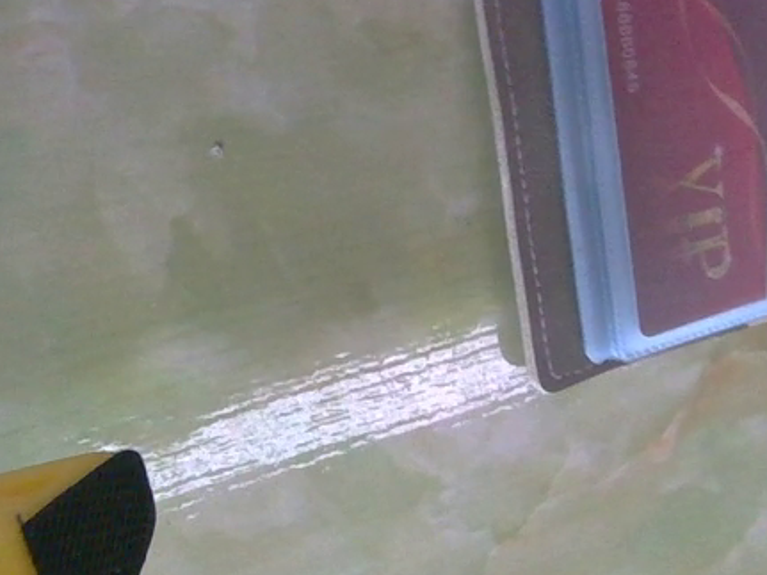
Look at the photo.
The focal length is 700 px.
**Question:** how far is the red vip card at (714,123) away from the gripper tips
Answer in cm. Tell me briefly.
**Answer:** I'd put it at 9.2 centimeters.

